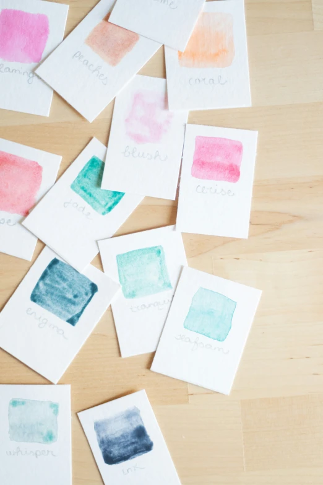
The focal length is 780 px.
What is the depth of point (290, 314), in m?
0.592
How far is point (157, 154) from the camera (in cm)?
58.4
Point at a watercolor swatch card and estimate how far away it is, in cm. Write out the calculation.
Location: (81, 210)
Endpoints: (59, 253), (106, 148)
Apparent size = √((106 − 59)² + (253 − 148)²) = 115 px
Physical size ≈ 8.7 cm
Distance = focal length × physical size / apparent size = 780 × 8.7 / 115 = 59.0 cm
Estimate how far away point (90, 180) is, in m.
0.588
